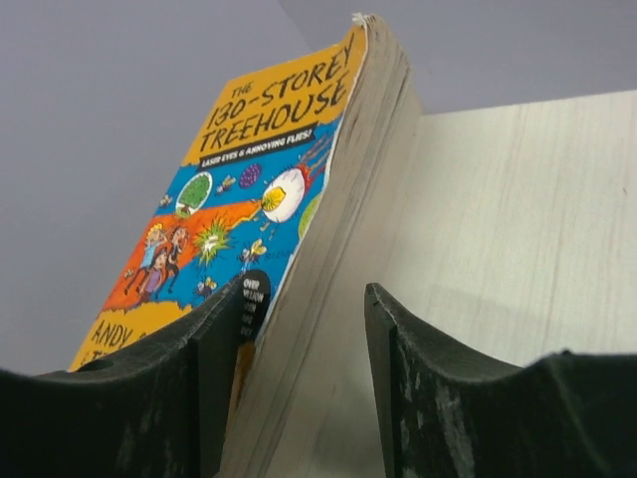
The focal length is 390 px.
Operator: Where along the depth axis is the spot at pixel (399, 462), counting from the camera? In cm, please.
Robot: 9 cm
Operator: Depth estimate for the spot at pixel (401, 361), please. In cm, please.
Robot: 9 cm
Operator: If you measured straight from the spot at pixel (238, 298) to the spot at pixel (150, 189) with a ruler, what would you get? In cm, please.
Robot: 49 cm
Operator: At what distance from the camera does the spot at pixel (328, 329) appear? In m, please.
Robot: 0.15 m
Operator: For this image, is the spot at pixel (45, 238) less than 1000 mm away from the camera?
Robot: yes
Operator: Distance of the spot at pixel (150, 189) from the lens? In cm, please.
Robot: 56 cm
